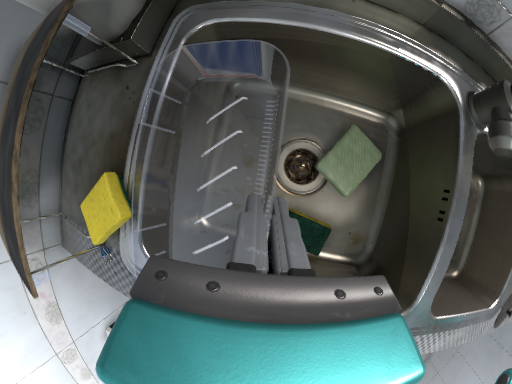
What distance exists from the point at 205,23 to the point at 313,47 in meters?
0.151

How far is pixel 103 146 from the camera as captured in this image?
0.225m

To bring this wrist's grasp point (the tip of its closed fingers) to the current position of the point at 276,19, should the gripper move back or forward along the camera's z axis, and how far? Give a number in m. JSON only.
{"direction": "forward", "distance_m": 0.022}

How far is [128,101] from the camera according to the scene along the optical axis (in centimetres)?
21.3

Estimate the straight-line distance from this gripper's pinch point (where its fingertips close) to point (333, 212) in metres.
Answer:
0.259

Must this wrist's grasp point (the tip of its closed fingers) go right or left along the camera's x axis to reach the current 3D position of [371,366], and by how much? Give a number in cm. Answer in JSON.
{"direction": "right", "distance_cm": 2.5}

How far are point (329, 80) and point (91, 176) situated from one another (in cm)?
42.7

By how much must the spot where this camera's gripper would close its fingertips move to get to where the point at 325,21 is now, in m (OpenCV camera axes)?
(0.078, -0.223, 0.012)

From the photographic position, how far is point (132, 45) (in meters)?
0.174

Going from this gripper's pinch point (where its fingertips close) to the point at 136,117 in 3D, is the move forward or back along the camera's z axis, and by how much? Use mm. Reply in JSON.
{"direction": "forward", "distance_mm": 53}

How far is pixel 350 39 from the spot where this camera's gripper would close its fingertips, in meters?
0.229

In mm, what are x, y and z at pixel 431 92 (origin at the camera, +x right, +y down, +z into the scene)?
(265, -150, 184)

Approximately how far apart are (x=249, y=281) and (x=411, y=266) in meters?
0.292

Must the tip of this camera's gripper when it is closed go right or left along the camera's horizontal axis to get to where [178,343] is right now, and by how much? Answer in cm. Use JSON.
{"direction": "left", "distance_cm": 2.6}

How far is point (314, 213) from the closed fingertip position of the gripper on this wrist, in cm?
24.5

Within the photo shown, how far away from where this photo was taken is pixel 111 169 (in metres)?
0.224

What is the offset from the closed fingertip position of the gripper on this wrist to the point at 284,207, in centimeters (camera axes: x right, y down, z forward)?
(1.3, -0.4, -2.1)

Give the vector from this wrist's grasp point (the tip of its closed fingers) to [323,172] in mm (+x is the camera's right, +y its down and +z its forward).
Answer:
(115, -50, 185)

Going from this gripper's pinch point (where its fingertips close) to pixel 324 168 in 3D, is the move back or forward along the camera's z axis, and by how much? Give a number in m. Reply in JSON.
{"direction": "forward", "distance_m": 0.181}

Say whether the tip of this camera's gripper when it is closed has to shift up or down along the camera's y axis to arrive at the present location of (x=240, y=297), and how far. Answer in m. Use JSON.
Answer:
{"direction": "down", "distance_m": 0.017}
